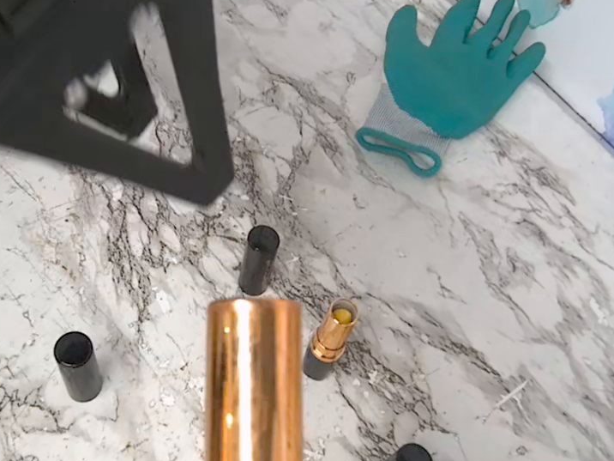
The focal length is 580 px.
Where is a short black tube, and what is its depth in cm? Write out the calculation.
Pixel: (76, 358)
Opposite edges: (67, 332), (89, 400)
Size in the image = sqrt((89 - 67)^2 + (400 - 332)^2) = 71 px
True size: about 4.0 cm
Distance from the camera = focal length * true size / size in the image = 580 * 4.0 / 71 = 32.7 cm
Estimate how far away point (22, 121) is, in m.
0.122
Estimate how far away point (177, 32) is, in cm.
13.1
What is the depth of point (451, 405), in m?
0.356
